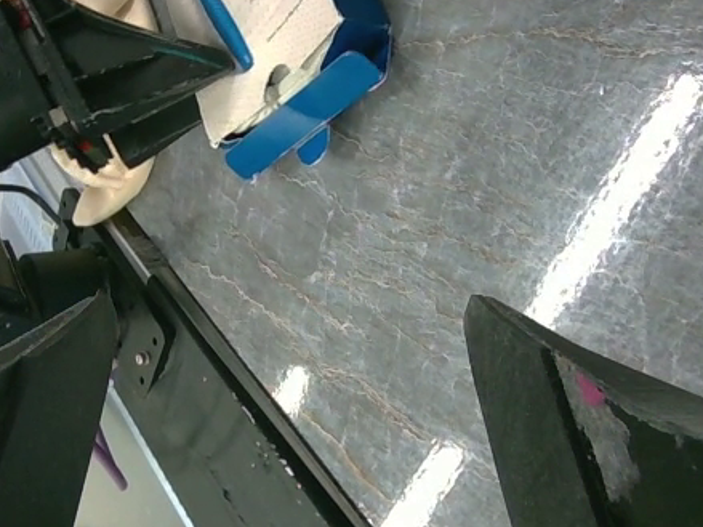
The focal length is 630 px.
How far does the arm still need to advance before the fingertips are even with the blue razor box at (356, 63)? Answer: 6 in
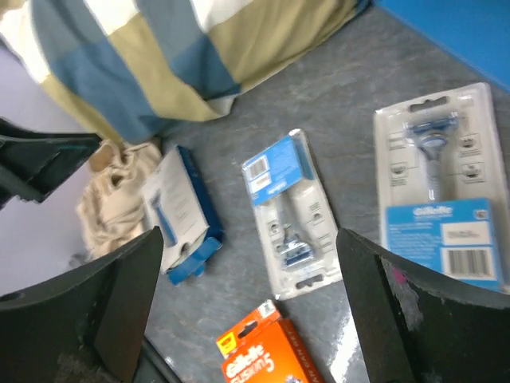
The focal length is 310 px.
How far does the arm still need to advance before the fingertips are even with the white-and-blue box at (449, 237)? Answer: 2 in
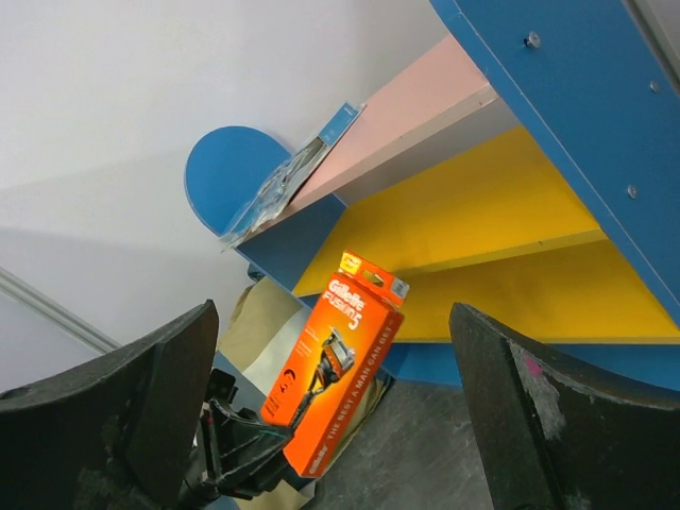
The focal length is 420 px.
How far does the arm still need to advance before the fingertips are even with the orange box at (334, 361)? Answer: 4 in
